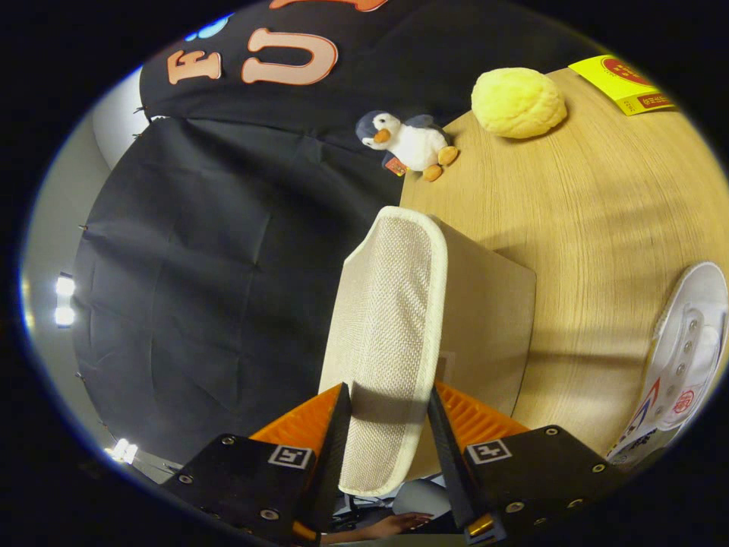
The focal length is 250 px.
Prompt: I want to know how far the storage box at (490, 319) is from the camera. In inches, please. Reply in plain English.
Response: Looking through the camera, the storage box at (490, 319) is about 7.2 inches away.

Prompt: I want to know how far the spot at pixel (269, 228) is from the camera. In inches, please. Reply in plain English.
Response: Looking through the camera, the spot at pixel (269, 228) is about 32.9 inches away.

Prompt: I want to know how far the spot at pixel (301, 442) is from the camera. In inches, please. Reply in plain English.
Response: Looking through the camera, the spot at pixel (301, 442) is about 2.9 inches away.

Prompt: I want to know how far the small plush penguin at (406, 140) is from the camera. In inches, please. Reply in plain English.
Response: Looking through the camera, the small plush penguin at (406, 140) is about 17.0 inches away.

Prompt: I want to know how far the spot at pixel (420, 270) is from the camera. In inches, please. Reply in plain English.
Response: Looking through the camera, the spot at pixel (420, 270) is about 5.4 inches away.

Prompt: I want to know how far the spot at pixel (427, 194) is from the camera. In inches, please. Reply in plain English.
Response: Looking through the camera, the spot at pixel (427, 194) is about 20.1 inches away.

